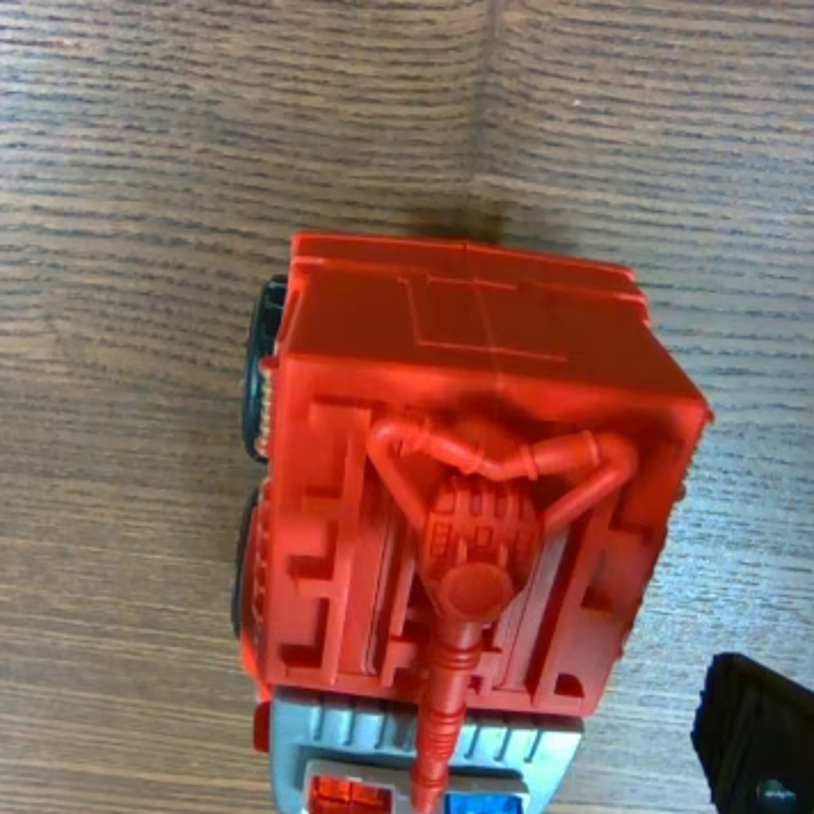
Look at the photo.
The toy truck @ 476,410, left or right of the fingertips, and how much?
0.5 in to the right.

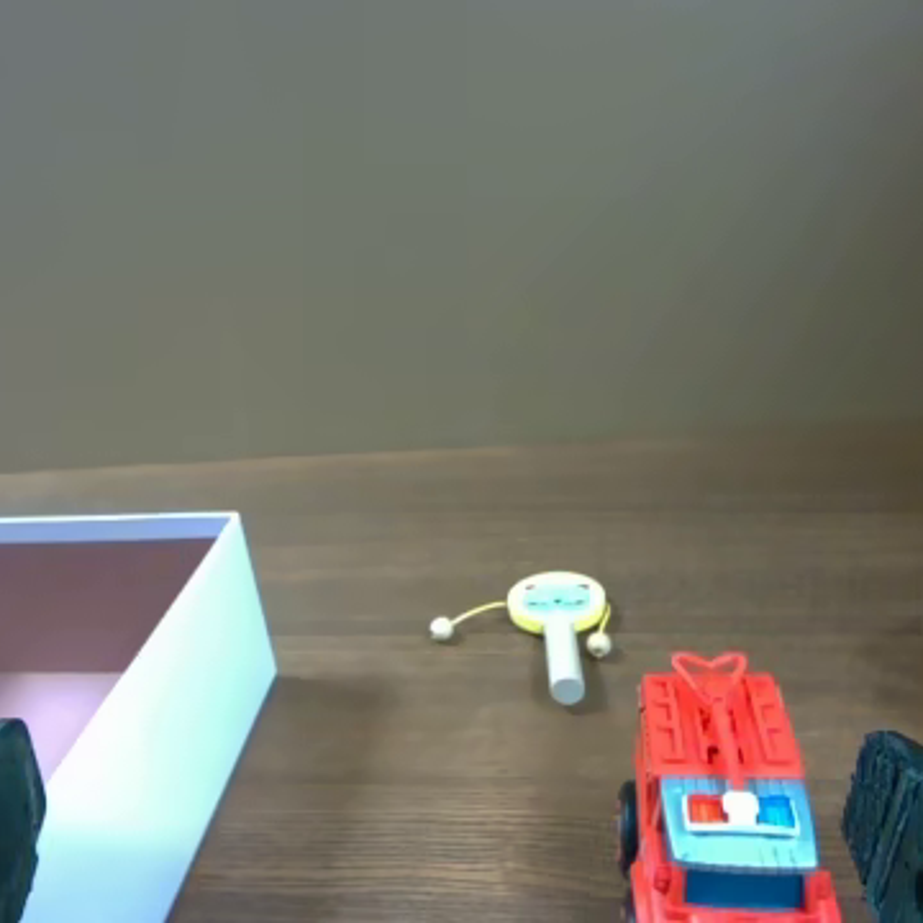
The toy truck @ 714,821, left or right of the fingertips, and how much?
2.7 in to the right.

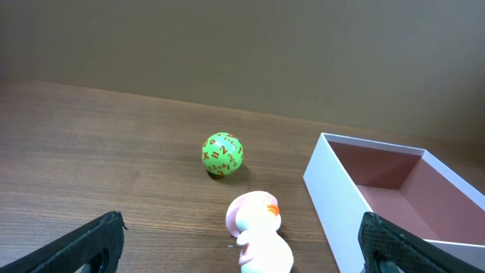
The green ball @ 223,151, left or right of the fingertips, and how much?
1.1 in to the left.

